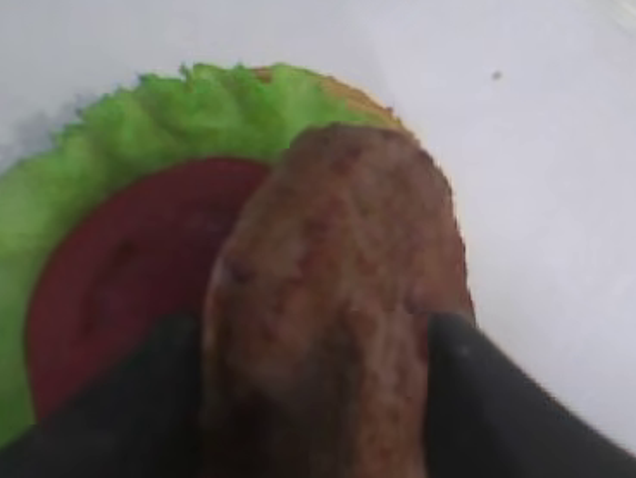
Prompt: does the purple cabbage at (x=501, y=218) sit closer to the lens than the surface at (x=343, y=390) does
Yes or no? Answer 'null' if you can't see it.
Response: null

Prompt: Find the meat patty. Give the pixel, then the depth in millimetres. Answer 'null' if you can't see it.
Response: (x=326, y=396), 112 mm

